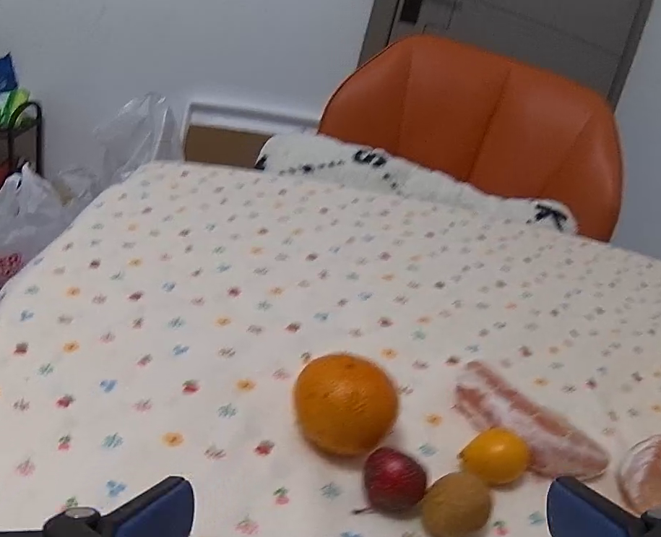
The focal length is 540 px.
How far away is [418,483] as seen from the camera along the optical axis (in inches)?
7.17

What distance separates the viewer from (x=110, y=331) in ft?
0.827

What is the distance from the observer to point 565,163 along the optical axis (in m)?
0.757

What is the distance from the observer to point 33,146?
1571 mm

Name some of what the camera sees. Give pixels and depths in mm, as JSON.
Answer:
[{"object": "tablecloth", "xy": [176, 319], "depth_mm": 271}, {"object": "small yellow citrus", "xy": [497, 455], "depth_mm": 204}, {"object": "brown fruit", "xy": [456, 506], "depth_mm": 175}, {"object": "large orange", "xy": [345, 405], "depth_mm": 195}, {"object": "small red fruit", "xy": [393, 478], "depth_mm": 181}]

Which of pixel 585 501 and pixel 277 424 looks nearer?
pixel 585 501

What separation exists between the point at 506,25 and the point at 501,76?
34.47 inches

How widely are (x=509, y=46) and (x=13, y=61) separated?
5.253ft

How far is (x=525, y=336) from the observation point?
0.326m

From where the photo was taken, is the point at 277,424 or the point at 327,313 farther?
the point at 327,313

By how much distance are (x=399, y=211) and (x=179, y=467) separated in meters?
0.330

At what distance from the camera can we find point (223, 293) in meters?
0.302

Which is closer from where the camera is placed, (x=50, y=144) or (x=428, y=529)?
(x=428, y=529)

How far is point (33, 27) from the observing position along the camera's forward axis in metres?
1.430

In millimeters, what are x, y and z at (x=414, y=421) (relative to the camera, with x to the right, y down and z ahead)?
(38, 70, 237)

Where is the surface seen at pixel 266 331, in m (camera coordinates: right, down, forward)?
(-0.034, 0.032, 0.278)

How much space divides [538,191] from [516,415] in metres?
0.633

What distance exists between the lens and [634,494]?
20.1 cm
